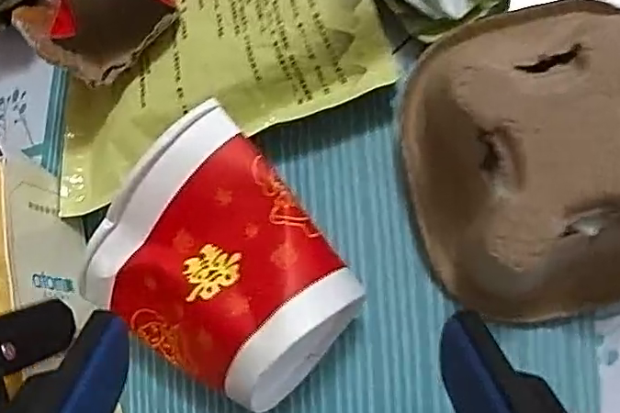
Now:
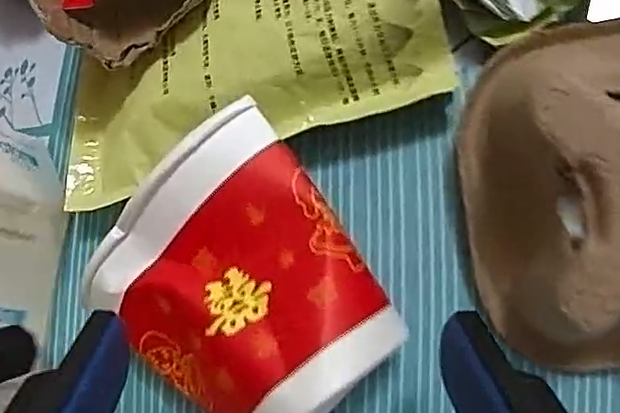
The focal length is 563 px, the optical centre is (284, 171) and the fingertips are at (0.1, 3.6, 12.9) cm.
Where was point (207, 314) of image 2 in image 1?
[187, 284]
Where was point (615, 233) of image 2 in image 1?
[531, 183]
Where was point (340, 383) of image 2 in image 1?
[304, 331]
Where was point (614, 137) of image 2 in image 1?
[523, 102]
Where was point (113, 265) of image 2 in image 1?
[105, 252]
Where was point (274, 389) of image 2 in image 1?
[246, 342]
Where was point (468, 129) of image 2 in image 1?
[408, 115]
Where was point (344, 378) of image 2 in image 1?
[308, 327]
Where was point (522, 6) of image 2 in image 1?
[454, 6]
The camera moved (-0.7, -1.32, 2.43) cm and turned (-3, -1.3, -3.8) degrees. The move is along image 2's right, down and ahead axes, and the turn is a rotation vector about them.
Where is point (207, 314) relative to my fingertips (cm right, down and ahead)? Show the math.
Match in image 1: (187, 284)
Lens distortion: small
Corrected for the turn = (187, 284) rotated by (3, 1.3, 3.8) degrees = (195, 247)
Parallax in y = 247 − 314 = -67 px
Pixels from centre = 247 − 171 = 76 px
Depth = (focal length × move down − pixels from centre × move ahead) / parallax = (563 × (-1.32) − 76 × 2.43) / (-67) = (-743.16 − 184.68) / (-67) = -927.84 / (-67) = 13.8 cm
Right of the camera = (x − centre x) × depth / focal length = (207 − 284) × 13.8 / 563 = -1.9 cm
Down from the camera = (y − centre y) × depth / focal length = (314 − 171) × 13.8 / 563 = 3.5 cm
From the fingertips = (right, down, depth) − fingertips = (-1.9, 3.5, 13.8) − (0.1, 3.6, 12.9) = (-2.0, -0.1, 0.9) cm
Between the fingers? maybe
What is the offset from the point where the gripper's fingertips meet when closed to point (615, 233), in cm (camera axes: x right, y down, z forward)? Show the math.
Match in image 1: (531, 183)
Lens distortion: too large to triangulate
Depth ≈ 10.9 cm
Right of the camera ≈ 7.4 cm
Down from the camera ≈ 1.4 cm
From the fingertips = (right, down, depth) − fingertips = (7.4, 1.4, 10.9) − (0.1, 3.6, 12.9) = (7.3, -2.2, -2.0) cm
Between the fingers? no
